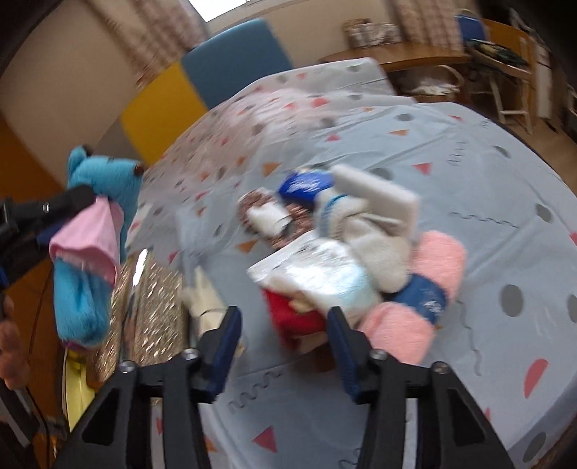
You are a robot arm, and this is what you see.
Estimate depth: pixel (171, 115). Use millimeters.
Approximately 702 millimeters
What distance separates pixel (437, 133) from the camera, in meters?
Approximately 0.246 meters
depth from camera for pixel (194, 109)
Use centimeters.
Approximately 69.8 centimeters
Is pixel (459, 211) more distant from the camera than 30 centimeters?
No
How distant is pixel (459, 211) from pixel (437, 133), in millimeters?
Approximately 162 millimeters
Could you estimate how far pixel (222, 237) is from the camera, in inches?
Approximately 12.6 inches
